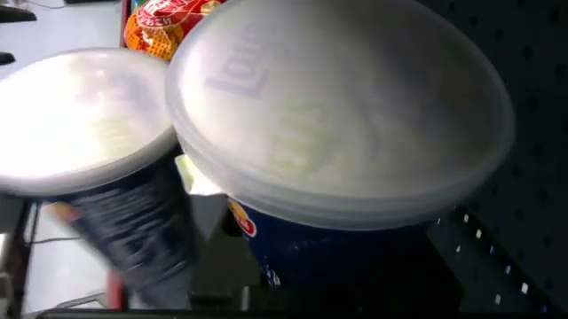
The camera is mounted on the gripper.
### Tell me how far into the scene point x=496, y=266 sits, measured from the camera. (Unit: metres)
Point x=496, y=266 sits about 0.255m away.

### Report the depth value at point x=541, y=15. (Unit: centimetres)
It's roughly 19.7cm from the lens.

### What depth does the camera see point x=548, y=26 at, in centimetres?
I'd estimate 19.4cm.

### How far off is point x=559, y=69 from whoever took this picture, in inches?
Maybe 7.6in.

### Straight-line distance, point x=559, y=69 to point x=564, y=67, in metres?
approx 0.003m

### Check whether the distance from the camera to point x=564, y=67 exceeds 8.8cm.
yes

